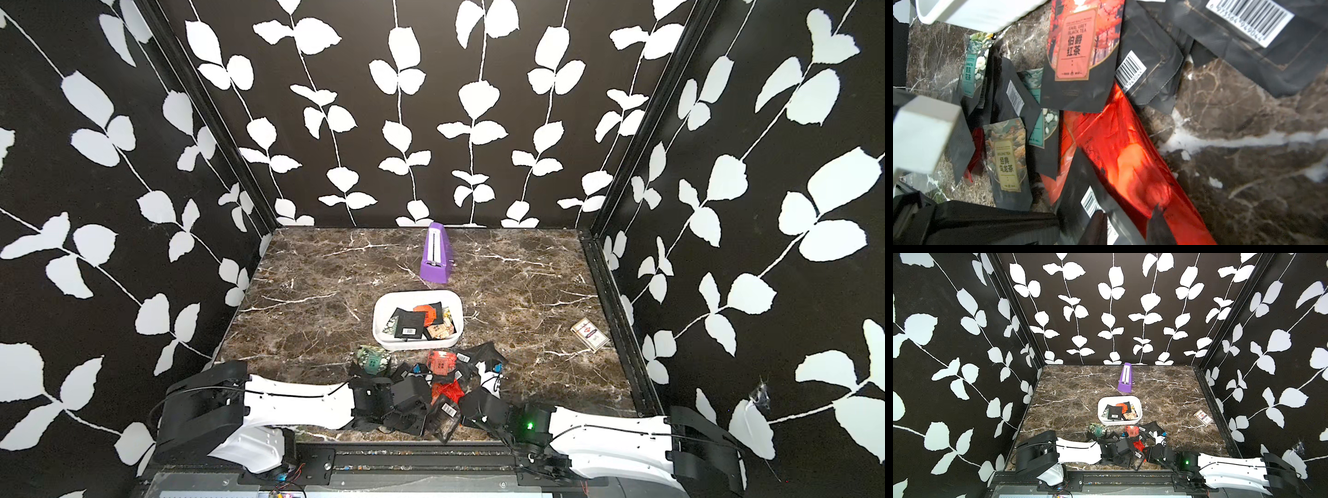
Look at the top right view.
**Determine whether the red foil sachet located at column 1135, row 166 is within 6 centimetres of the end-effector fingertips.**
Yes

